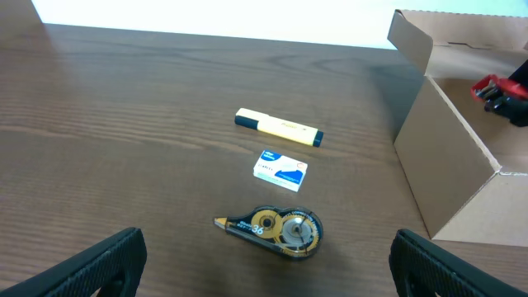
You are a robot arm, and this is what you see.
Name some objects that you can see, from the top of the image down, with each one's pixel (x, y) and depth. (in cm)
yellow highlighter: [311, 136]; 33.4 cm
cardboard box: [465, 166]; 21.7 cm
white blue eraser: [275, 168]; 29.0 cm
black correction tape: [296, 233]; 24.0 cm

